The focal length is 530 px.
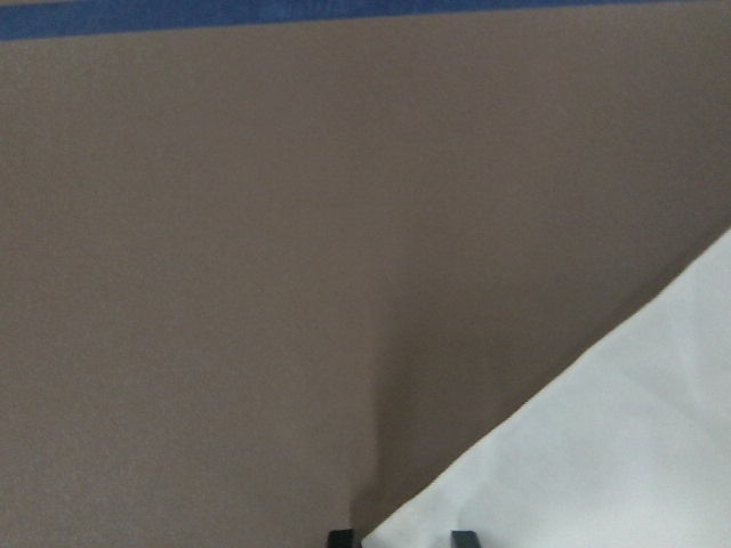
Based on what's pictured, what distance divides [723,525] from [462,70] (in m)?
0.157

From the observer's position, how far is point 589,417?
15.8 cm

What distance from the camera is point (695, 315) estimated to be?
0.156 meters

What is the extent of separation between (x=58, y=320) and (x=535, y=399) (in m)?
0.145

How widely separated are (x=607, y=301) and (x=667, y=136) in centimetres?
5.1

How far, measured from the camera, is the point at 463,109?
156 millimetres

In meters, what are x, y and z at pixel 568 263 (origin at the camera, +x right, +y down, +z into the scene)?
(0.060, -0.004, 0.157)

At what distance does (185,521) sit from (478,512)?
89 millimetres

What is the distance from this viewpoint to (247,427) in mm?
161

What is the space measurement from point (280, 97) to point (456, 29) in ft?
0.181

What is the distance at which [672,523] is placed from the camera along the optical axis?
15.8 cm

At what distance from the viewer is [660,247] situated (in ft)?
0.515

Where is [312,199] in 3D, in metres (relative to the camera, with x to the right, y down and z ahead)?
(-0.016, -0.023, 0.157)

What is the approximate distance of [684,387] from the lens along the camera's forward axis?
15.7cm

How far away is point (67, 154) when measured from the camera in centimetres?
15.8

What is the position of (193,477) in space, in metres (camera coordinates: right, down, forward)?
(-0.053, 0.061, 0.162)

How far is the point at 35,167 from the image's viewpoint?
0.158 metres
